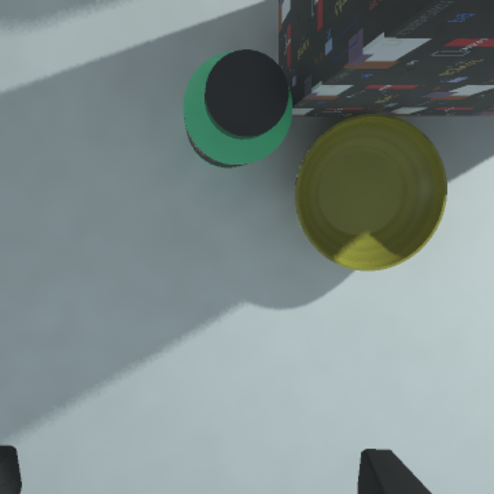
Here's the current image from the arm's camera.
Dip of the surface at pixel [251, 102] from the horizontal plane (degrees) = 0
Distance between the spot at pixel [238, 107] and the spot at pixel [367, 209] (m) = 0.151
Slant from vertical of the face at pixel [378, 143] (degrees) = 58
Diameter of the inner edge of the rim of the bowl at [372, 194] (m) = 0.087
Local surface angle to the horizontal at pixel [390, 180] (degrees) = 0
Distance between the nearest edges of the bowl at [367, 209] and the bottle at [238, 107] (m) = 0.022
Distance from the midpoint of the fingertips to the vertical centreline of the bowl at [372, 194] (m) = 0.117
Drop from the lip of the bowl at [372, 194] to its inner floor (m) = 0.020
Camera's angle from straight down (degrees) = 10
